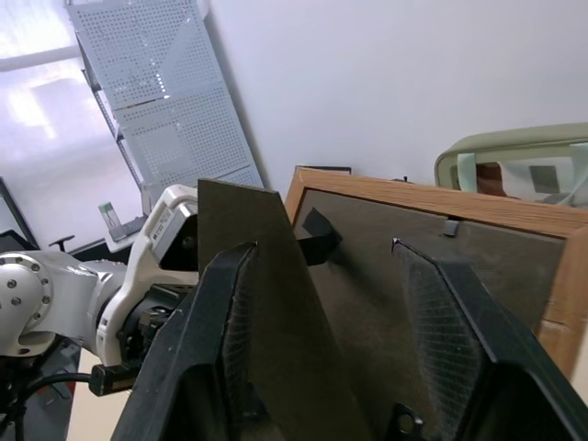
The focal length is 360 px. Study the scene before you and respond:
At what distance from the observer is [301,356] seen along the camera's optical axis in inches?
5.14

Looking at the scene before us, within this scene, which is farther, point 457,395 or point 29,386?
point 29,386

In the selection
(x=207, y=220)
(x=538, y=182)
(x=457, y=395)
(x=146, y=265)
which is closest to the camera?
(x=457, y=395)

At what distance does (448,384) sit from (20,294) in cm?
27.4

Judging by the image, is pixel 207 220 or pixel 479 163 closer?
pixel 207 220

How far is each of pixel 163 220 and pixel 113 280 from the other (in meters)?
0.08

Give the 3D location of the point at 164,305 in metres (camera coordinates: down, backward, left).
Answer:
(0.052, -0.222, 0.077)

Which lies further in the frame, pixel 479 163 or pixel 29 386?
pixel 479 163

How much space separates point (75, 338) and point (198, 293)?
0.24 m

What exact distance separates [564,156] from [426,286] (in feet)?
2.12

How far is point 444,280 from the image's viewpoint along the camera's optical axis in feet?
0.24

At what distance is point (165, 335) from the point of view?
65mm

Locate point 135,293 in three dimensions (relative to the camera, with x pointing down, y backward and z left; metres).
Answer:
(0.046, -0.226, 0.097)

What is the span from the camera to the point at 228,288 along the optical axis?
7.2cm

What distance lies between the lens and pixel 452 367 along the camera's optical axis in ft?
0.22

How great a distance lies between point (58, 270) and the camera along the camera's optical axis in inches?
10.16

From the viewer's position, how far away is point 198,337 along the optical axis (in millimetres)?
63

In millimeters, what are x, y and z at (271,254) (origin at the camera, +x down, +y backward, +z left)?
(11, -119, 6)

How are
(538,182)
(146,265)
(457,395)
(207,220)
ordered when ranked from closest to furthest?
(457,395)
(207,220)
(146,265)
(538,182)

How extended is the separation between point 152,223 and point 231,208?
0.12 m

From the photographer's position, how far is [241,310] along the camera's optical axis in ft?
0.24

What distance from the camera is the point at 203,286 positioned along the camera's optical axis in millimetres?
74

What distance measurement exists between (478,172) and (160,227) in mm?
632
